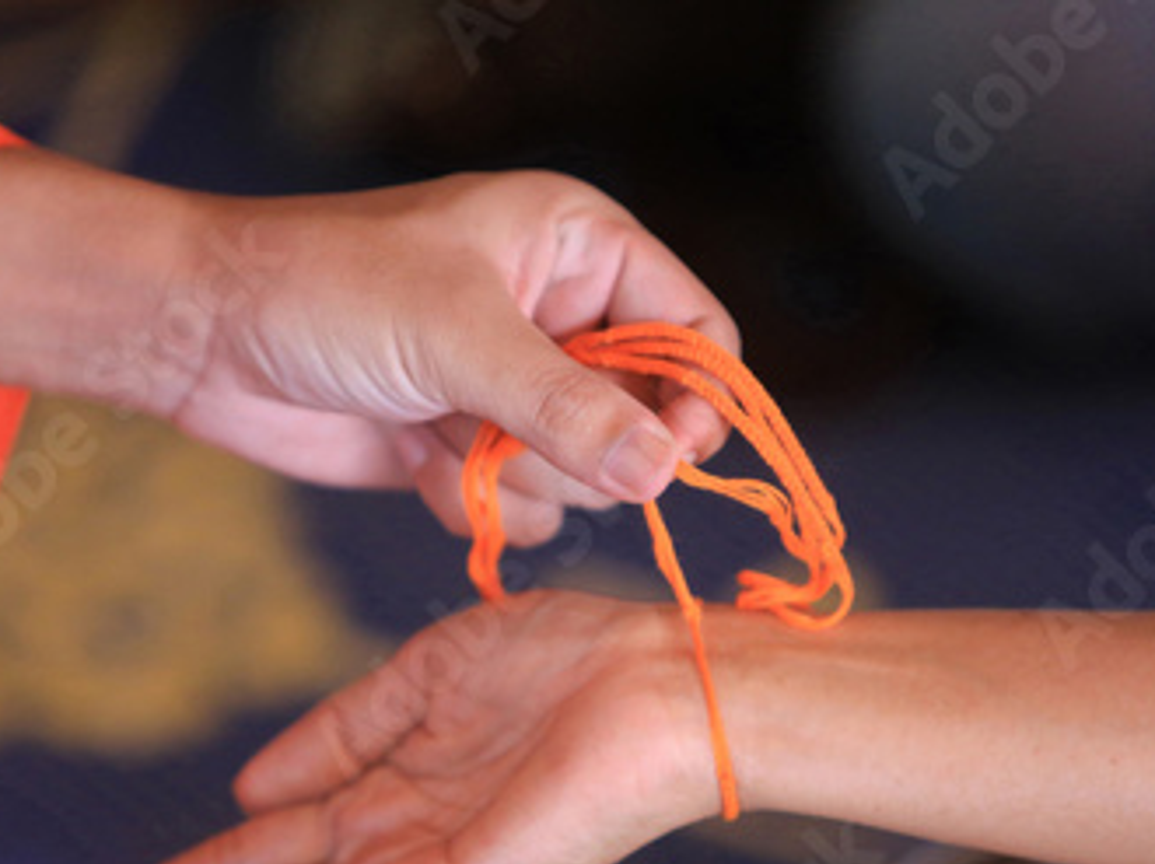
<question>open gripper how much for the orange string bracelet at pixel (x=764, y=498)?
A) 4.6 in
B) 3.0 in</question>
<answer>B</answer>
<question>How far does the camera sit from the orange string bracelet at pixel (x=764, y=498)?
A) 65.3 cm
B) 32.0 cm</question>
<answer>A</answer>
